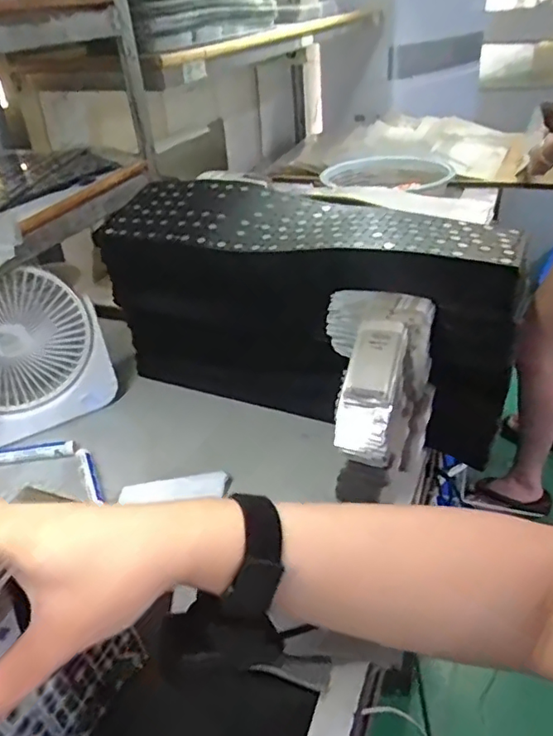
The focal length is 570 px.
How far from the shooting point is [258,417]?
66.4 centimetres

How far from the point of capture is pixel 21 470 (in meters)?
0.64

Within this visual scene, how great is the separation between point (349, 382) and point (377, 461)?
8.3 cm

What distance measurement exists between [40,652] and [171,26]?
2.506 feet

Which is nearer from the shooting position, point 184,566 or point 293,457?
point 184,566

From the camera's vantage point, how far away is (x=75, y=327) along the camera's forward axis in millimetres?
658

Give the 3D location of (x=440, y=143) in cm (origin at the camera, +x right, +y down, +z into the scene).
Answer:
(50.7, -69.3, 177.3)

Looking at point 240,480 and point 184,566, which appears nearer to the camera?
point 184,566

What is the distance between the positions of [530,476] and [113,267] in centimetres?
150.7

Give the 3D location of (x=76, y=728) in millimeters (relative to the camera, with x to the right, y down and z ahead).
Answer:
(-129, 233, 371)

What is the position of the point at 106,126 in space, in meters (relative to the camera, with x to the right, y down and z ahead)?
(-0.294, -0.418, 0.994)

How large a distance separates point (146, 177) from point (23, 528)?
1.768 feet

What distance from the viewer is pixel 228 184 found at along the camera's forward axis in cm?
65.7

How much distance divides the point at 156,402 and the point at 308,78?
1.59 meters

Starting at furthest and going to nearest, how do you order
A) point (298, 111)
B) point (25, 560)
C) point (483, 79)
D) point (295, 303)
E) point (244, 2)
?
1. point (483, 79)
2. point (298, 111)
3. point (244, 2)
4. point (295, 303)
5. point (25, 560)

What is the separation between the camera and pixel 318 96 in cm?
200.6

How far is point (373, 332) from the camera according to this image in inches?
19.44

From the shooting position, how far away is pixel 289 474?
59.4 cm

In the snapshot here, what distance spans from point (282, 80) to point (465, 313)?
146.6cm

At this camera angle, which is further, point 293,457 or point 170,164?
point 170,164

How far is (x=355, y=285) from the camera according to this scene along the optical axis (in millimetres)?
531

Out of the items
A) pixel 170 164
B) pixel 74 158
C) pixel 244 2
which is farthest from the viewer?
pixel 170 164

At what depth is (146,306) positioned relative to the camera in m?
0.70
